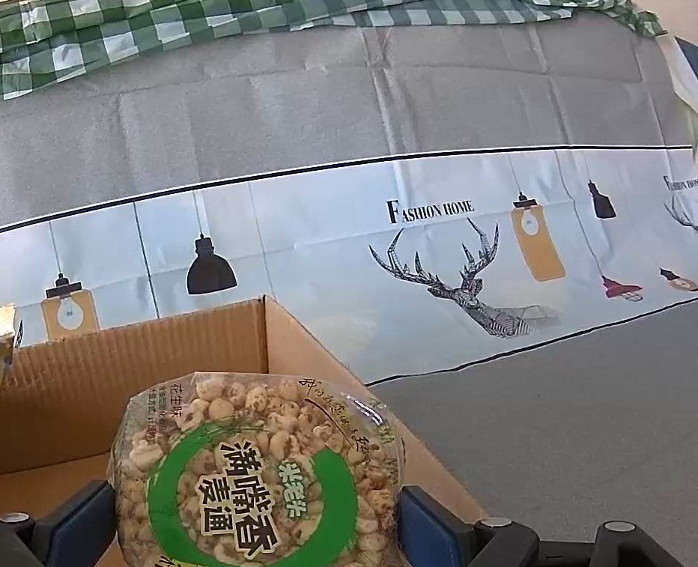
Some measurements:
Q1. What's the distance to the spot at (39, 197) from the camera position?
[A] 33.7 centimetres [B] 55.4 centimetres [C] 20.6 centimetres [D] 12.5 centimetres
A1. [B]

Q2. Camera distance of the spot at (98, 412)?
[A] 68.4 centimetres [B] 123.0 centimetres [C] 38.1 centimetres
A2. [C]

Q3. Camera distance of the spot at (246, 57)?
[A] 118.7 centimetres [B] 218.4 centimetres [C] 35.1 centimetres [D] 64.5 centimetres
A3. [D]

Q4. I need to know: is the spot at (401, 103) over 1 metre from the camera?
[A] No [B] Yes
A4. [A]

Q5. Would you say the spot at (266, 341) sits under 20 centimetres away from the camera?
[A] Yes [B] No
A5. [B]

